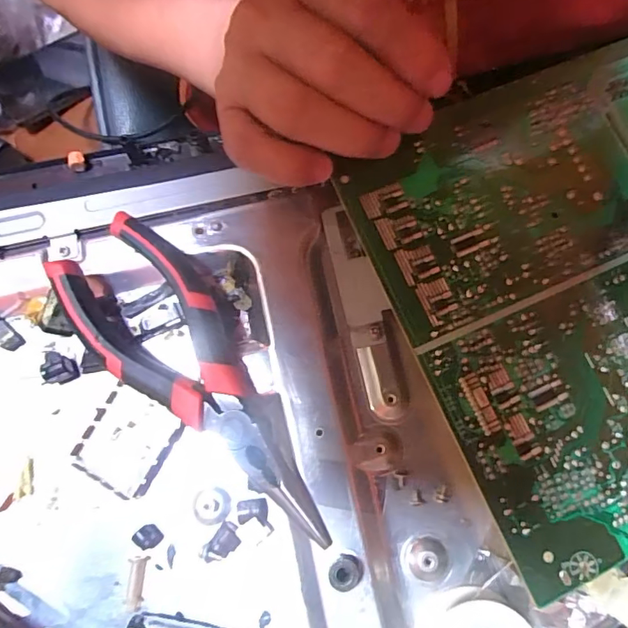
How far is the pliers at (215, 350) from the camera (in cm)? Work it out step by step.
Edge pixels: (75, 263), (323, 548)
True span parallel to the image plane ≈ 15.4 cm
Apparent span = √((323 - 75)² + (548 - 263)²) = 378 px
Focal length ≈ 500 px
Depth = focal length · true span / apparent span = 500 · 15.4 / 378 = 20.4 cm
